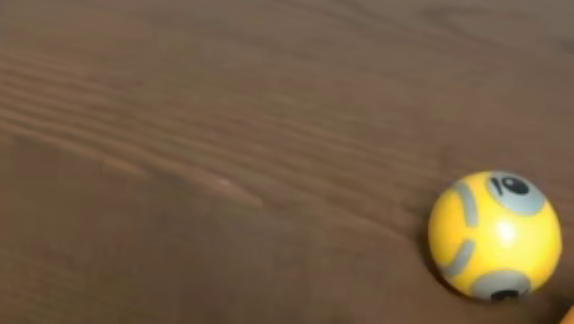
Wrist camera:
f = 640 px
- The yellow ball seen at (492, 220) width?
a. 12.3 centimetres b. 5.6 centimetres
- b.
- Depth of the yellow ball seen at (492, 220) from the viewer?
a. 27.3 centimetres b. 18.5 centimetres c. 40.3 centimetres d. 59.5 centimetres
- a.
